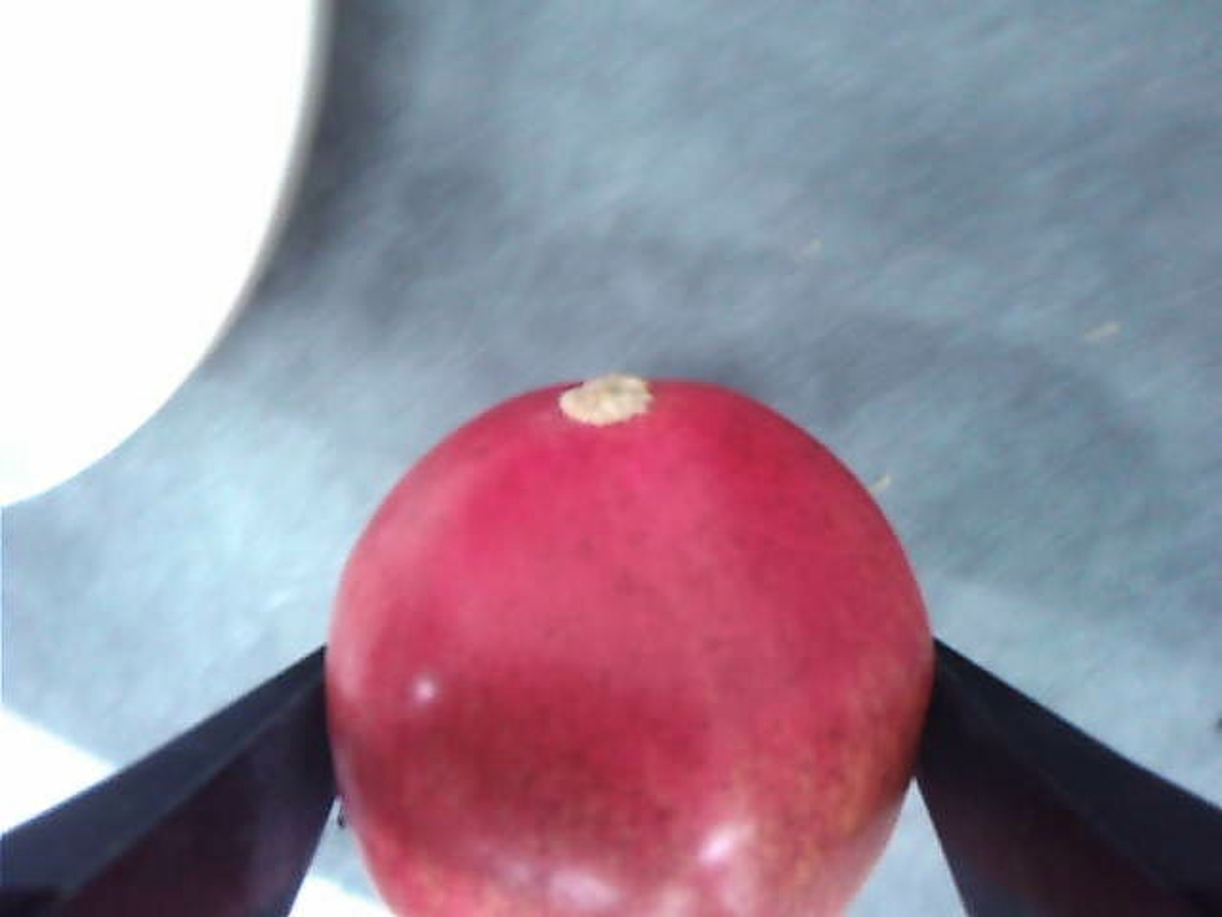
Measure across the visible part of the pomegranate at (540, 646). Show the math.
True span ≈ 6.8 cm
Edge pixels: (329, 646), (930, 646)
Span in pixels = 930 - 329 = 601 px
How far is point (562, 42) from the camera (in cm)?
13.3
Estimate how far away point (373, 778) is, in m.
0.09
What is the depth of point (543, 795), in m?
0.08
